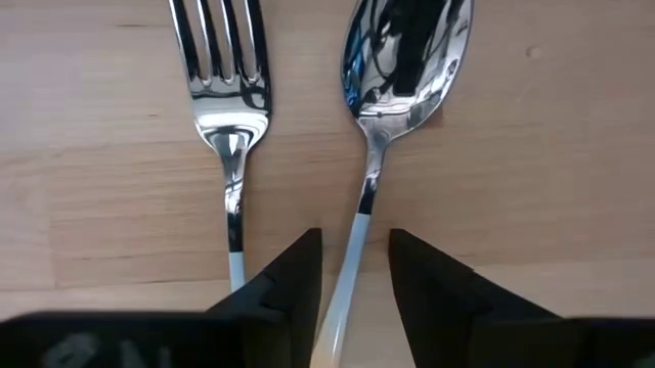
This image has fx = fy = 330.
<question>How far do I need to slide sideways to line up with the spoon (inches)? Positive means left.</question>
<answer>-0.5</answer>
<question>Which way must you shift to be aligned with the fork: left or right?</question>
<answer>left</answer>
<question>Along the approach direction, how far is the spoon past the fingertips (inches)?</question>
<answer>0.3</answer>
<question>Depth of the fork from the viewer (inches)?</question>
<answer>3.9</answer>
